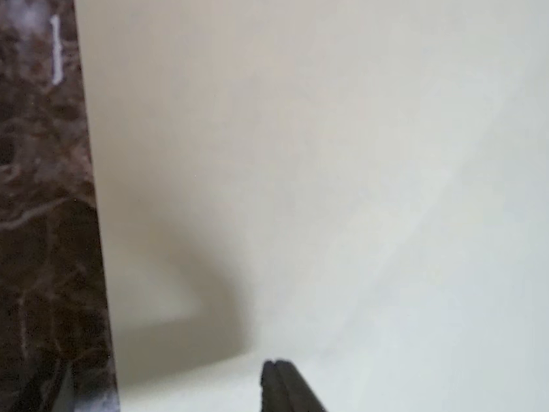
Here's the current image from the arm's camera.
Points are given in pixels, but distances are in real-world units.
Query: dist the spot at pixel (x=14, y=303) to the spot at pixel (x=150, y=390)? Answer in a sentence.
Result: Taking depth into account, the spot at pixel (x=14, y=303) and the spot at pixel (x=150, y=390) are 0.037 m apart.
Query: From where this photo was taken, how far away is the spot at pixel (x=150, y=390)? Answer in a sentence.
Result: From the lens, the spot at pixel (x=150, y=390) is about 0.104 m away.
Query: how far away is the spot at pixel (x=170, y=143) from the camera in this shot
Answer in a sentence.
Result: In this image, the depth of the spot at pixel (x=170, y=143) is roughly 0.090 m.
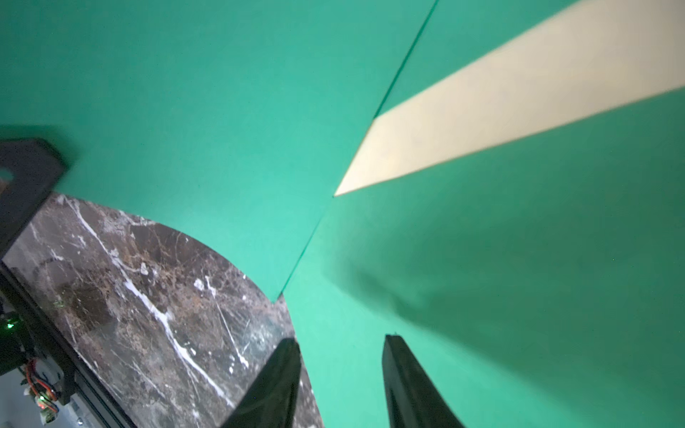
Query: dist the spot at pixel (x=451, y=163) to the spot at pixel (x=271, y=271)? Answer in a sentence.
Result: Taking depth into account, the spot at pixel (x=451, y=163) and the spot at pixel (x=271, y=271) are 0.104 m apart.
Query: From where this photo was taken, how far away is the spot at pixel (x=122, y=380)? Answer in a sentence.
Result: From the lens, the spot at pixel (x=122, y=380) is about 0.246 m away.
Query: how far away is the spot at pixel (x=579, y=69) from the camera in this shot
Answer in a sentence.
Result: In this image, the depth of the spot at pixel (x=579, y=69) is roughly 0.072 m.
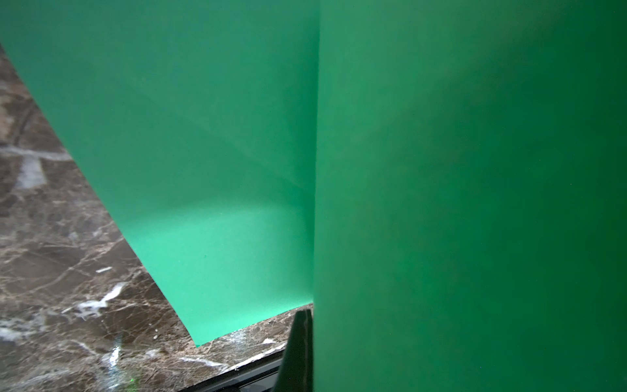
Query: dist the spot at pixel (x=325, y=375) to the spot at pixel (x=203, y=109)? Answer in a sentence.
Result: Taking depth into account, the spot at pixel (x=325, y=375) and the spot at pixel (x=203, y=109) are 0.104 m apart.
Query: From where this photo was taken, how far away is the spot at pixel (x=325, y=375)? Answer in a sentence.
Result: From the lens, the spot at pixel (x=325, y=375) is about 0.062 m away.
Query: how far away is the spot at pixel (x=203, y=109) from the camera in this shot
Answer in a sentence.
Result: In this image, the depth of the spot at pixel (x=203, y=109) is roughly 0.097 m.
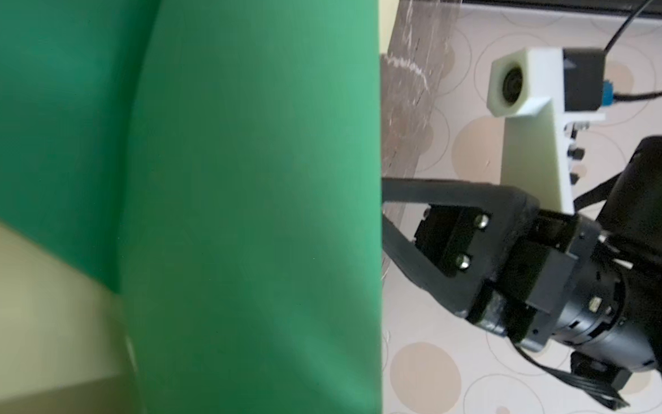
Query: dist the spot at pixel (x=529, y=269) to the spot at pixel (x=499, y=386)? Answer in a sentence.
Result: Taking depth into account, the spot at pixel (x=529, y=269) and the spot at pixel (x=499, y=386) are 0.467 m apart.
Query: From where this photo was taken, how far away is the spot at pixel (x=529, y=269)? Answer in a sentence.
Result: From the lens, the spot at pixel (x=529, y=269) is about 0.187 m away.
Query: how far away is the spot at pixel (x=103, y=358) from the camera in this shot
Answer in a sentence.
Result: In this image, the depth of the spot at pixel (x=103, y=358) is roughly 0.074 m.
